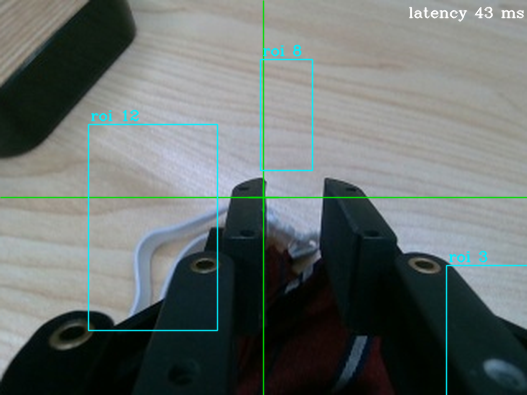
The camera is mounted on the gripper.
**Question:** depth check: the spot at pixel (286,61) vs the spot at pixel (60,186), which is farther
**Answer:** The spot at pixel (286,61) is more distant.

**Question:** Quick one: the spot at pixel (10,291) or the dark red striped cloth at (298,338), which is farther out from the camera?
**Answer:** Probably the spot at pixel (10,291).

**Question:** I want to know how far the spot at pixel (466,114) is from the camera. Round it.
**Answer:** 16 centimetres from the camera.

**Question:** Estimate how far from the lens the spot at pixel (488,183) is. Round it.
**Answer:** Somewhere near 14 centimetres.

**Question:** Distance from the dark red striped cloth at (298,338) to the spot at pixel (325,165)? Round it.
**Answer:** I get 7 centimetres.

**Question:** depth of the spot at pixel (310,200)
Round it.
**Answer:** 14 centimetres from the camera.

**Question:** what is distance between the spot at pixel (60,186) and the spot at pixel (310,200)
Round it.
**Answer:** Just about 10 centimetres.

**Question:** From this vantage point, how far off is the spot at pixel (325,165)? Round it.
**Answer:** The depth is 15 centimetres.

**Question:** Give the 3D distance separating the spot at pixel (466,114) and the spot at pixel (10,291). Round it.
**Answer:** It's about 19 centimetres.

